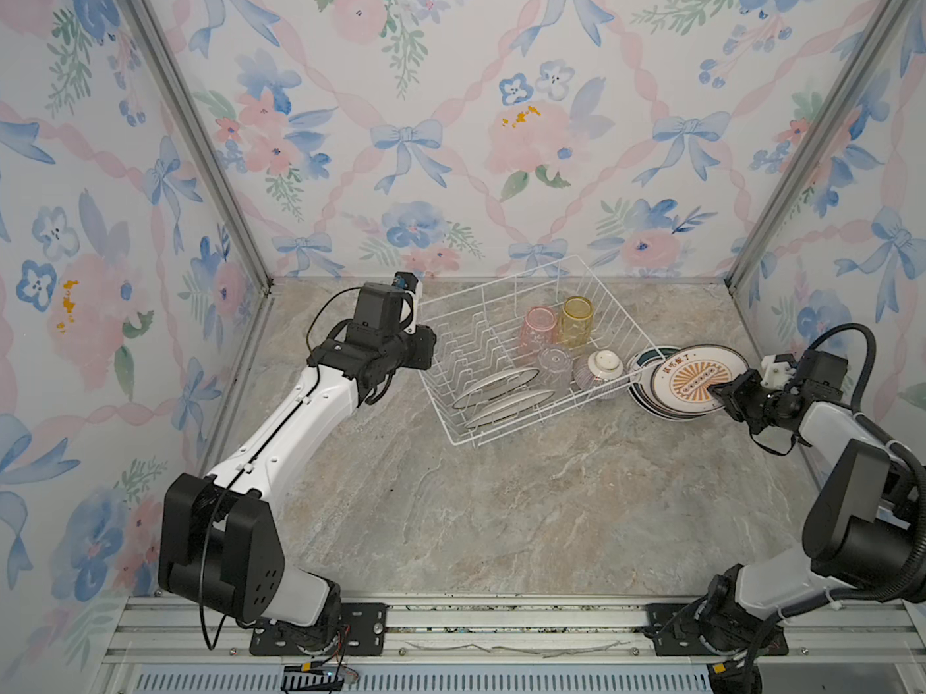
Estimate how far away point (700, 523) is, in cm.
86.2
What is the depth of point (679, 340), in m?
1.126
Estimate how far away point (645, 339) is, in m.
0.974
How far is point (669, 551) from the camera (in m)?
0.833
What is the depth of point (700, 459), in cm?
94.0
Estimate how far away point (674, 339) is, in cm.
112.4
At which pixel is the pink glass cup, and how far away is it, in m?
(538, 338), 1.032 m
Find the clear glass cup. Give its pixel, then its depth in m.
(550, 371), 0.932 m
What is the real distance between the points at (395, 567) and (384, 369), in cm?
38.5
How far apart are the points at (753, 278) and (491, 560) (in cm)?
91.3
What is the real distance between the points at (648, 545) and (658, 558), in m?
0.024
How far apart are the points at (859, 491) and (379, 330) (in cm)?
53.8
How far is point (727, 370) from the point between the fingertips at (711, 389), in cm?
5.0
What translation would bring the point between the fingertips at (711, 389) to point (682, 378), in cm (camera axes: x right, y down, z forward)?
-3.5, -1.7, 4.6
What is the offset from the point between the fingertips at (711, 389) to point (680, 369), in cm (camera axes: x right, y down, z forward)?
-3.0, -3.2, 6.6
